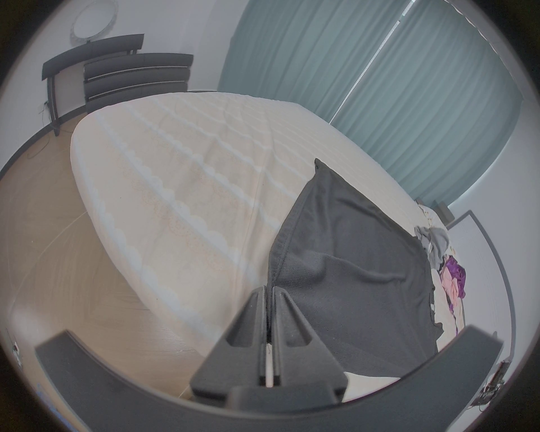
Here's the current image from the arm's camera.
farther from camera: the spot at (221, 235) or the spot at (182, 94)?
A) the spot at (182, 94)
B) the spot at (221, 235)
A)
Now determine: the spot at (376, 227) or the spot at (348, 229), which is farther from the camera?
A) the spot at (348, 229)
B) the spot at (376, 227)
B)
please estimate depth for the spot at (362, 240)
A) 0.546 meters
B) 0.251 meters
B)
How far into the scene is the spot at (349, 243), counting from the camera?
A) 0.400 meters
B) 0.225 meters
B)
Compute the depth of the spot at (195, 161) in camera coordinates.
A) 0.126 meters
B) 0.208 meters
B)
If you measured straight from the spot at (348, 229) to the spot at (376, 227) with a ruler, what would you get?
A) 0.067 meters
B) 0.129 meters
B)
